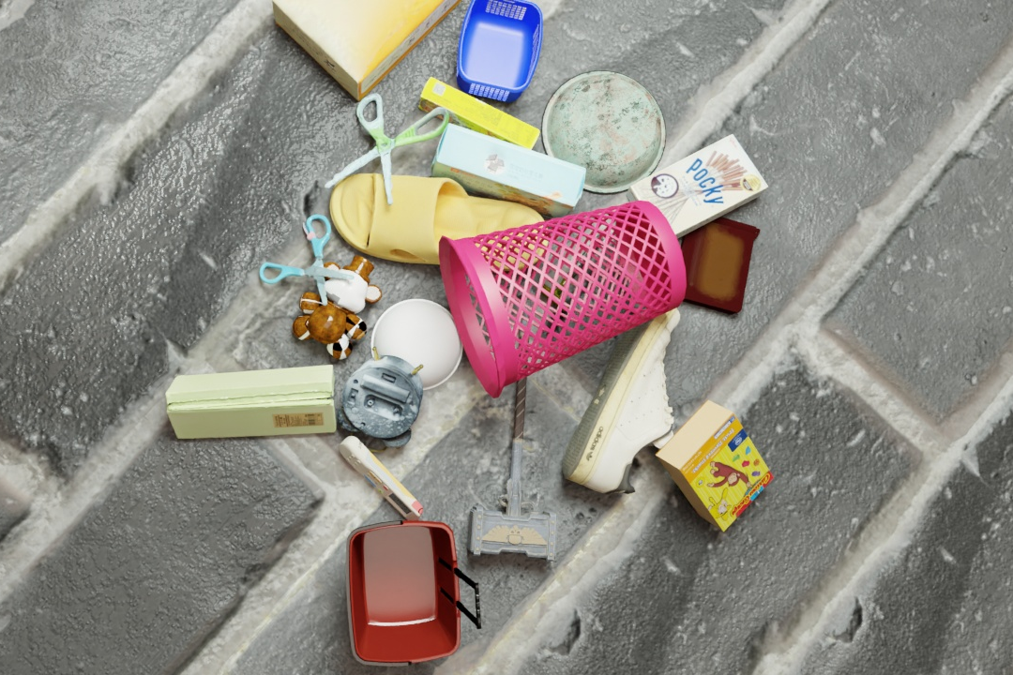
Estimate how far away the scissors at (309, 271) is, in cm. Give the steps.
Edge pixels: (328, 219), (264, 283)
Real size across the line of sight ≈ 10.5 cm
Size in pixels = √((328 − 264)² + (283 − 219)²) = 91 px
Focal length ≈ 860 px
Depth = focal length × real size ÷ size in pixels = 860 × 10.5 ÷ 91 = 99.2 cm
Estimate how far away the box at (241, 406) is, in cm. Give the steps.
Edge pixels: (166, 408), (334, 400)
Real size across the line of sight ≈ 19.1 cm
Size in pixels = √((334 − 166)² + (408 − 400)²) = 168 px
Depth = focal length × real size ÷ size in pixels = 860 × 19.1 ÷ 168 = 97.8 cm
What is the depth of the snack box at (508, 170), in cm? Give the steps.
Edge pixels: (436, 149), (581, 196)
Real size across the line of sight ≈ 18.1 cm
Size in pixels = √((581 − 436)² + (196 − 149)²) = 152 px
Depth = focal length × real size ÷ size in pixels = 860 × 18.1 ÷ 152 = 102.4 cm
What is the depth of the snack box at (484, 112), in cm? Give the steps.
Edge pixels: (422, 91), (535, 145)
Real size across the line of sight ≈ 15.1 cm
Size in pixels = √((535 − 422)² + (145 − 91)²) = 125 px
Depth = focal length × real size ÷ size in pixels = 860 × 15.1 ÷ 125 = 103.9 cm
